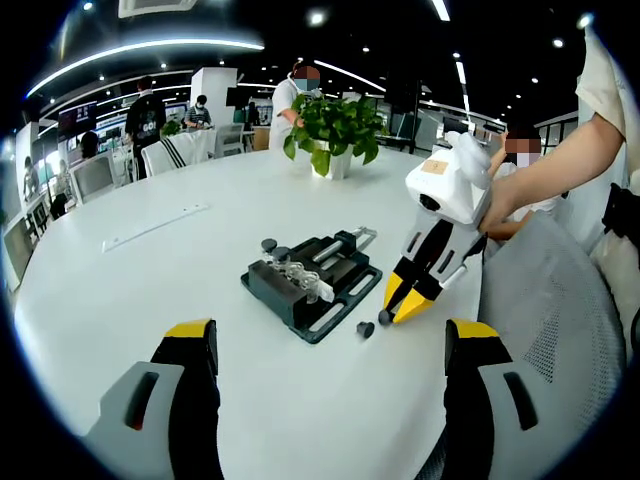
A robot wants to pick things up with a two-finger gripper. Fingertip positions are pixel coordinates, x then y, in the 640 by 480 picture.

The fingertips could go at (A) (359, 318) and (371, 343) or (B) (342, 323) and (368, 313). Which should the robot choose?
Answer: A

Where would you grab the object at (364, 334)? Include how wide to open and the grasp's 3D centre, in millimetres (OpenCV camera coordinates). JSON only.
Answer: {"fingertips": [[347, 324], [382, 335]], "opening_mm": 41, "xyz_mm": [40, 106, 210]}

